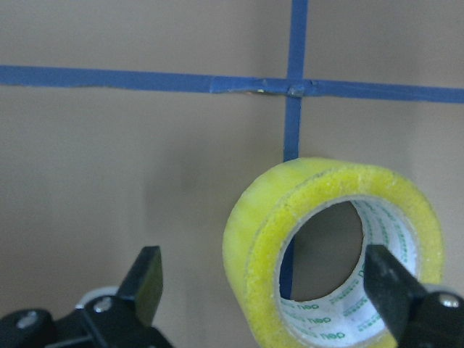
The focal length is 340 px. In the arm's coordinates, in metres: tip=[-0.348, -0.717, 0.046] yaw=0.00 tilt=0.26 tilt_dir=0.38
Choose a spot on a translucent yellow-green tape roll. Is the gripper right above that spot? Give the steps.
Translucent yellow-green tape roll: at (399, 219)
Where the gripper would land: (262, 255)
Error right in the image ≈ 0.076 m
Error up in the image ≈ 0.011 m
Image right, in the arm's axes = (cos(yaw), sin(yaw)) = (cos(0.00), sin(0.00)) = (1.000, 0.000)
Image up, in the arm's axes = (-sin(yaw), cos(yaw)) = (0.000, 1.000)
Move = error right × image right + error up × image up = 0.076 × (1.000, 0.000) + 0.011 × (0.000, 1.000) = (0.076, 0.011) m
Target = tip + move = (-0.348, -0.717) + (0.076, 0.011) = (-0.272, -0.706) m
Distance to move = √(0.076² + 0.011²) = 0.077 m
Lined up (within 0.02 m)? 0.077 ≥ 0.02, so no
